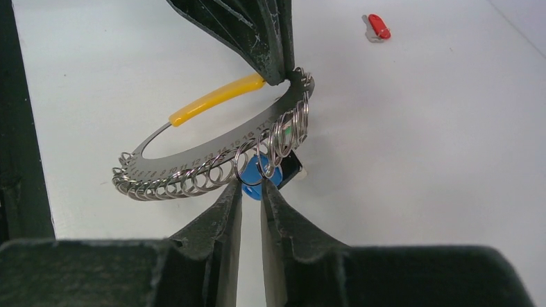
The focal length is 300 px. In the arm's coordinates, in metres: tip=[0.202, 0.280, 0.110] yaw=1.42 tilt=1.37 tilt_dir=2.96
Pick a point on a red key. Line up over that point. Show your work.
Red key: pixel (381, 30)
Where the gripper would land: (250, 185)
Offset right in the image ≈ 0.198 m
Offset up in the image ≈ 0.278 m
Image right, in the arm's axes = (cos(yaw), sin(yaw)) = (cos(1.42), sin(1.42)) = (0.150, 0.989)
Image up, in the arm's axes = (-sin(yaw), cos(yaw)) = (-0.989, 0.150)
Move = offset right × image right + offset up × image up = 0.198 × (0.150, 0.989) + 0.278 × (-0.989, 0.150) = (-0.245, 0.238) m
Goal = tip + move = (0.202, 0.280) + (-0.245, 0.238) = (-0.043, 0.518) m
Distance to move = √((-0.245)² + 0.238²) = 0.342 m
Lined up already (within 0.02 m)? 0.342 ≥ 0.02, so no
